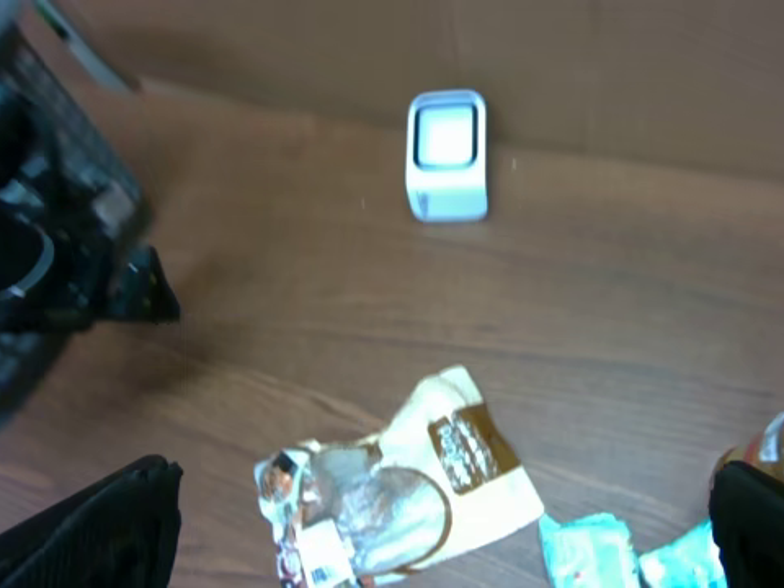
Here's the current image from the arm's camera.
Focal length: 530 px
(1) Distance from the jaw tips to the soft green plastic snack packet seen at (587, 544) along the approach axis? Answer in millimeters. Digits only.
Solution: 220
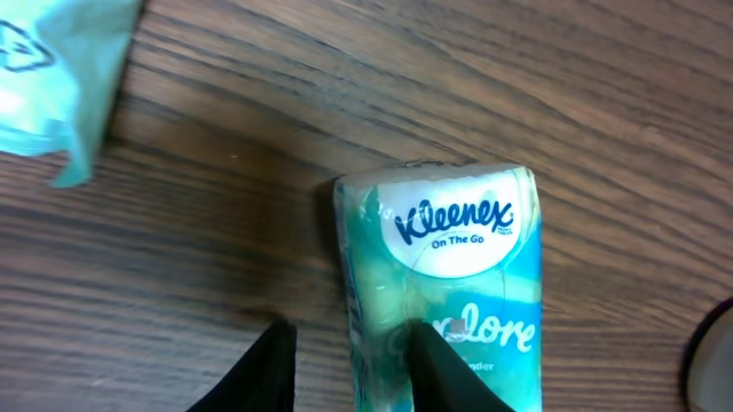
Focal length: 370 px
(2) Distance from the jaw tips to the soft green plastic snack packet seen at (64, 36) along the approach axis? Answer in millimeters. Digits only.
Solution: 5
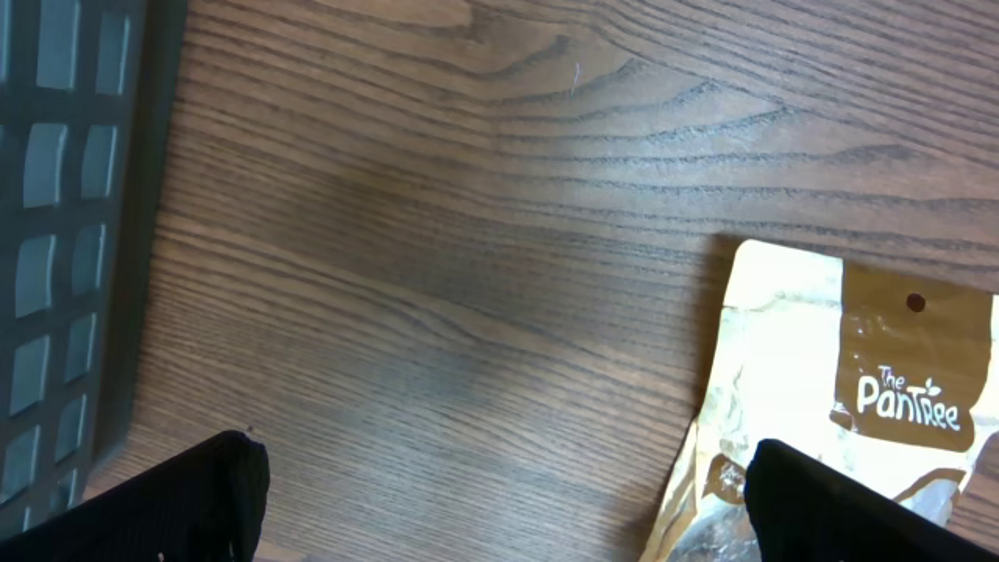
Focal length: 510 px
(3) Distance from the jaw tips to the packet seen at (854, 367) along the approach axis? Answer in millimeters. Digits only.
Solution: 92
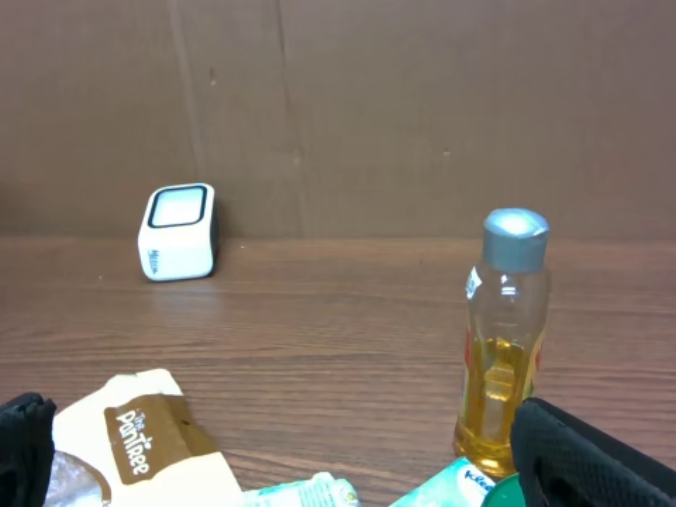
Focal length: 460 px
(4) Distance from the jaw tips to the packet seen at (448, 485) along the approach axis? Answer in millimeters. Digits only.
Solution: 102
